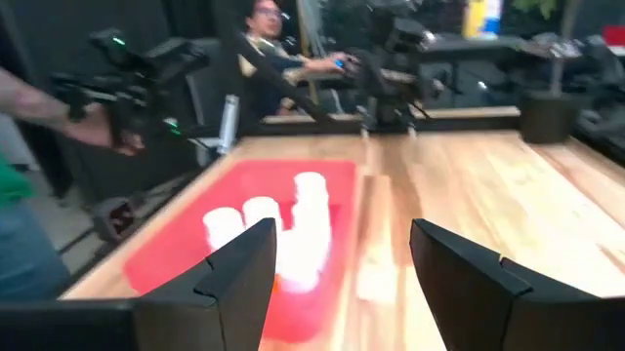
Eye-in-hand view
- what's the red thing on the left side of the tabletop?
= A shallow tray or bin
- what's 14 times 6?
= 14 times 6 is 84.
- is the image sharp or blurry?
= Blurry overall
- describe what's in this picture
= Two dark gripper fingers point over a light wooden table with a red tray of white objects on it, with a seated person and dark equipment in the background.
- Pixel (x=32, y=27) from the table located at (x=439, y=195), distance? In cm, please.
= 215.9
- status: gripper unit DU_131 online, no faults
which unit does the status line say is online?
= The status line says DU_131 is online.
